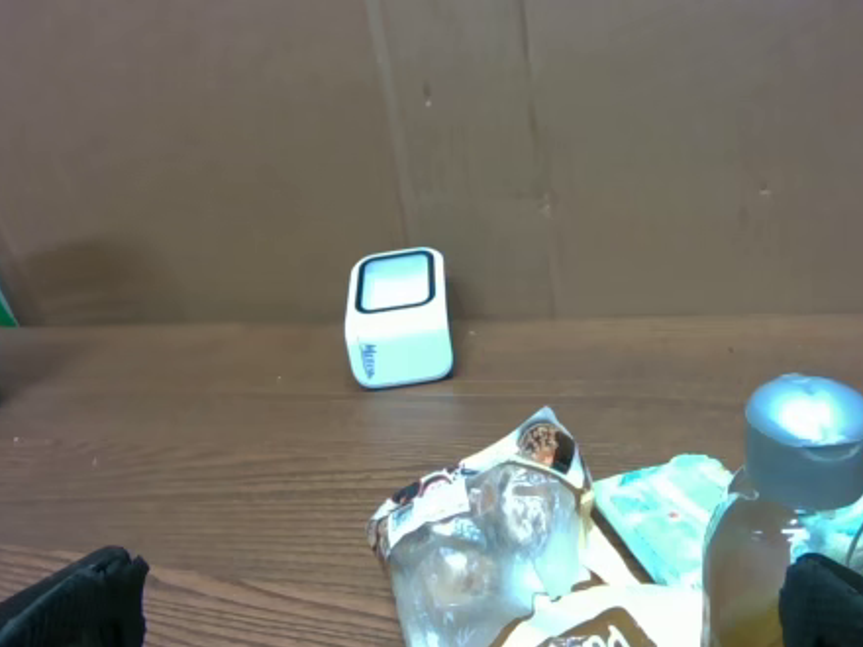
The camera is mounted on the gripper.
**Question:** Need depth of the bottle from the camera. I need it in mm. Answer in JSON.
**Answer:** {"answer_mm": 169}

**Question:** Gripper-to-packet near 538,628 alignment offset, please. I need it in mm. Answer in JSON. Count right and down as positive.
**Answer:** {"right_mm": 24, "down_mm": 147}

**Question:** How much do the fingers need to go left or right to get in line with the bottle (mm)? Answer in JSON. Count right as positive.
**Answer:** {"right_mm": 87}

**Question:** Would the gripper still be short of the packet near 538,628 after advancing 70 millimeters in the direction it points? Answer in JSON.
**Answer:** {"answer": true}

